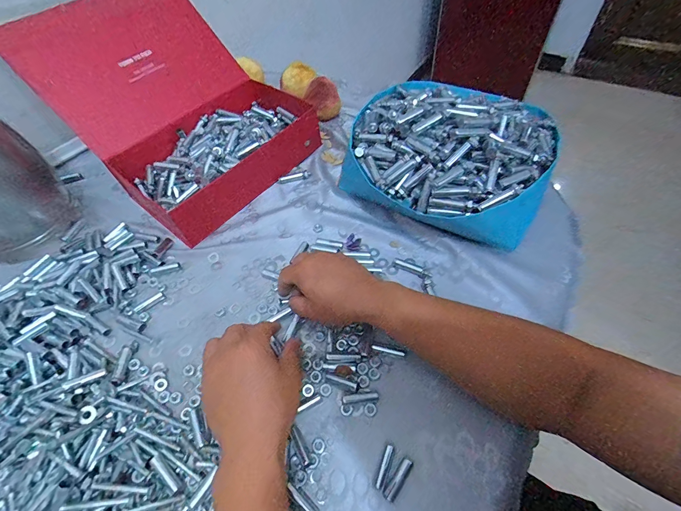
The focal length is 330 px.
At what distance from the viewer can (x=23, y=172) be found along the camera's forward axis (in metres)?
0.475

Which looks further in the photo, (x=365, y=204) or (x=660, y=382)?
(x=365, y=204)

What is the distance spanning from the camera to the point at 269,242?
1.636ft

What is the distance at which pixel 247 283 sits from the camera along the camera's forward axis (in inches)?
18.04

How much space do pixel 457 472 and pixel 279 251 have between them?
1.110 feet

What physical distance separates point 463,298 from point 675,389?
202 millimetres

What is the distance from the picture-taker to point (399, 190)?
0.426 meters

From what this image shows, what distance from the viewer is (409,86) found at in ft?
1.758

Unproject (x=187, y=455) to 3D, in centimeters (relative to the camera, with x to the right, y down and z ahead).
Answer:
(-15.3, 20.1, 33.4)

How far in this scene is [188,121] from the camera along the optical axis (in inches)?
23.09

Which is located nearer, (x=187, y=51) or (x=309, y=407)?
(x=309, y=407)

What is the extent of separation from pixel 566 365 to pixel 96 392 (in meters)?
0.476

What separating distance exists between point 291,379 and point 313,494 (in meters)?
0.115

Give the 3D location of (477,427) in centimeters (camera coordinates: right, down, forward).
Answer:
(14.0, 17.6, 34.1)

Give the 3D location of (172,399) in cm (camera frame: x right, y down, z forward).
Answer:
(-18.8, 16.2, 37.3)

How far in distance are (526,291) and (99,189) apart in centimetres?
70.8

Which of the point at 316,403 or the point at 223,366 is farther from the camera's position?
the point at 316,403

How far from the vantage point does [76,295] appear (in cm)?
44.1

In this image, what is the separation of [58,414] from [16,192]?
0.337 meters

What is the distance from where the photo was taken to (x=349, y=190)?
0.532 meters

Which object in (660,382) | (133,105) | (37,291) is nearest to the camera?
(660,382)

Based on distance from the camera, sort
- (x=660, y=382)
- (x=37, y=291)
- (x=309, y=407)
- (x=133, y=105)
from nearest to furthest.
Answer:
(x=660, y=382) < (x=309, y=407) < (x=37, y=291) < (x=133, y=105)

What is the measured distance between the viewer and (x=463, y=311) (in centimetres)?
34.2
